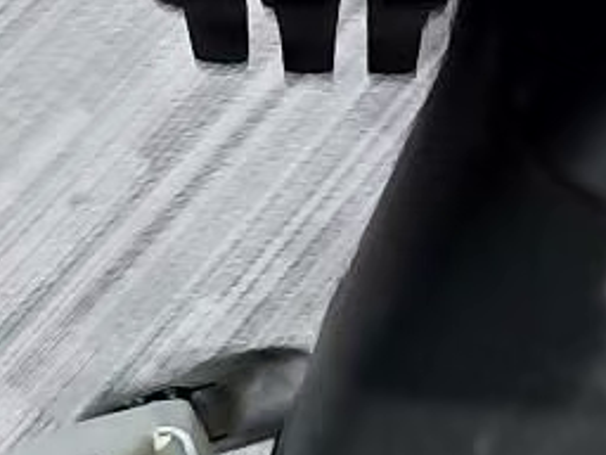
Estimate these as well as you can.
Prompt: At what distance from the camera does the surface at 600,354 appear? In centimetres, please.
Response: 6.0 centimeters

Prompt: Is the surface at 462,167 more in the foreground than the surface at 41,197?
Response: Yes

Prompt: Estimate the camera's range to the surface at 304,216. In centimetres, please.
Response: 60.1 centimeters

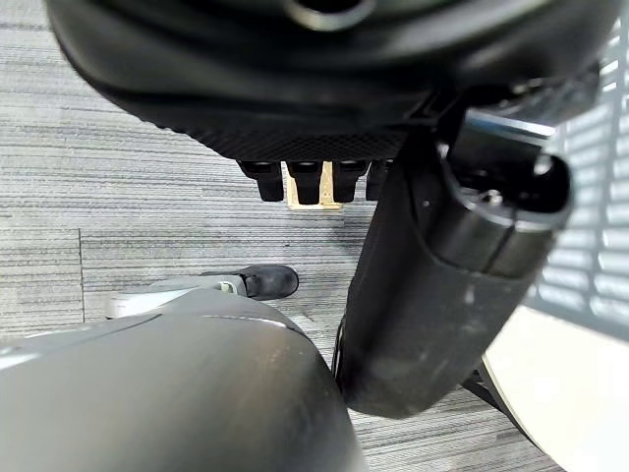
Prompt: At what distance from the camera does the surface at 352,16 appear? In centimetres, please.
Response: 4.0 centimeters

Prompt: Is the surface at 518,391 more in the foreground than the surface at 303,408?
Response: No

Prompt: Estimate the camera's range to the surface at 222,344. In centimetres, please.
Response: 8.8 centimeters

